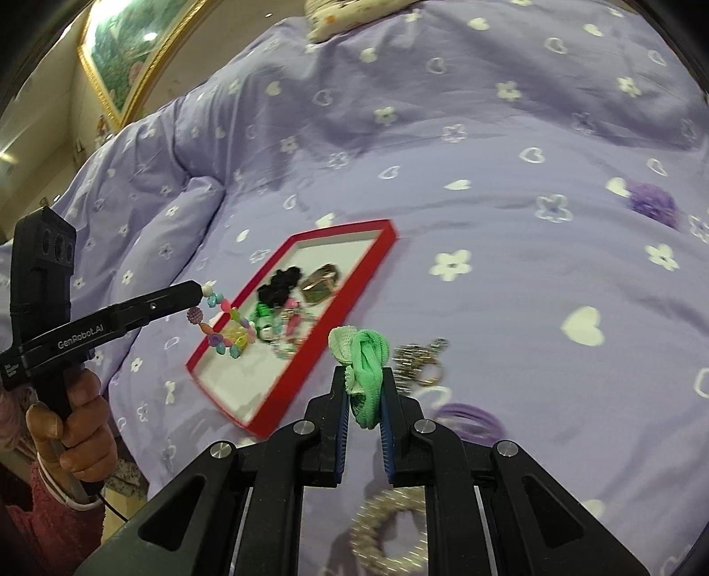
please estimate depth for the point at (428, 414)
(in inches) 7in.
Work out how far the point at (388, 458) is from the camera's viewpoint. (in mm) 72mm.
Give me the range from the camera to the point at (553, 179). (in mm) 269mm.
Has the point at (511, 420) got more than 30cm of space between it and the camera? No.
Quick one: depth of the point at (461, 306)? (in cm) 23cm.
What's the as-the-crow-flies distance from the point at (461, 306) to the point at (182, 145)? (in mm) 998mm.
